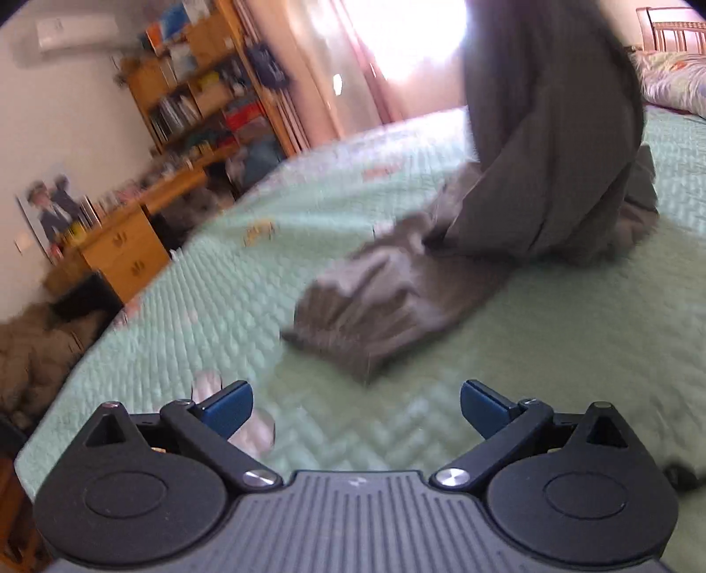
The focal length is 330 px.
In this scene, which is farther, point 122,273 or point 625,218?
point 122,273

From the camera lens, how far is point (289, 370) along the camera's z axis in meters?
0.261

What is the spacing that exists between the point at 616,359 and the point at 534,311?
71 mm

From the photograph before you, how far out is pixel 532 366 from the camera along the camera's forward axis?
0.180 metres

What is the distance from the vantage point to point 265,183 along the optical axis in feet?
3.988

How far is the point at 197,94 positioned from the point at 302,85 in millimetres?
792

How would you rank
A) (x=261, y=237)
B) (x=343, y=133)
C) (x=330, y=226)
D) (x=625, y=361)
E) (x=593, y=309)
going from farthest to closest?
1. (x=343, y=133)
2. (x=261, y=237)
3. (x=330, y=226)
4. (x=593, y=309)
5. (x=625, y=361)

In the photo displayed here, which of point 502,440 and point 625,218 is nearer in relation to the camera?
point 502,440

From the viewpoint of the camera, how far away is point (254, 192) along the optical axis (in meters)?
1.127

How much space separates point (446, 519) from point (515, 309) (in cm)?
19.9

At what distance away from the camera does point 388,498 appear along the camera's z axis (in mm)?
55

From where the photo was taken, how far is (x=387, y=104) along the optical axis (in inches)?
82.15

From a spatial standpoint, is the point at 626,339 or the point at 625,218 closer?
the point at 626,339

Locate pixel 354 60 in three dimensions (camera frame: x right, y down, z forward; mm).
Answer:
(-20, -1763, 1903)

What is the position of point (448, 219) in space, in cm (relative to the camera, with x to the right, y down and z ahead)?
(8.6, -7.9, 29.4)

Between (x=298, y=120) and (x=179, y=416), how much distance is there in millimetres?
2498

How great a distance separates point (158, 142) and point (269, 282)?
2.521 metres

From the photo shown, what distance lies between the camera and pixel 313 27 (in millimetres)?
1738

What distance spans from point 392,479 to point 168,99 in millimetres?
2780

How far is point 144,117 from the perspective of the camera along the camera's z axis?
189.5cm

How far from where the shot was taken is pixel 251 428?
0.724 ft

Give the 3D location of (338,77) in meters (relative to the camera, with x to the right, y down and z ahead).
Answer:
(-0.138, -1.642, 1.973)

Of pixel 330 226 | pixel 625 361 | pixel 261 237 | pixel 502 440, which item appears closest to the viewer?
pixel 502 440
